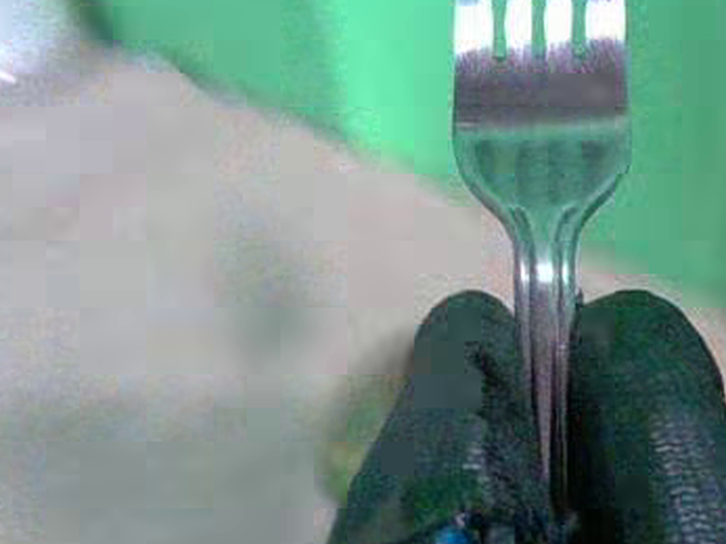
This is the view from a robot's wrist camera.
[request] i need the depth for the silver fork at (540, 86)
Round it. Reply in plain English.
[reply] Looks like 0.11 m.
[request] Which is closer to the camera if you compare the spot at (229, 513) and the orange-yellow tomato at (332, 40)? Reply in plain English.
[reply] There isn't an orange-yellow tomato in this view.
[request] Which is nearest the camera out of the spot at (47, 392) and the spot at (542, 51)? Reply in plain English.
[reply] Closer: the spot at (542, 51)
